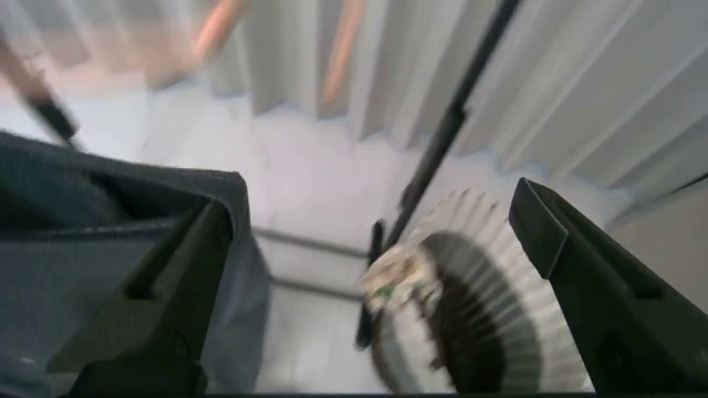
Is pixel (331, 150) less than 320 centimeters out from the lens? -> yes
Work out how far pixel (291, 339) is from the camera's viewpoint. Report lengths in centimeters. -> 100.1
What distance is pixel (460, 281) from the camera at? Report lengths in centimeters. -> 99.3
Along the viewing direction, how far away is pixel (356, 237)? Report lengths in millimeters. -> 1193
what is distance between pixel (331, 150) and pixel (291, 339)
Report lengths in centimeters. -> 68.5
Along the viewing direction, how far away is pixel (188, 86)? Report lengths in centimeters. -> 142.2
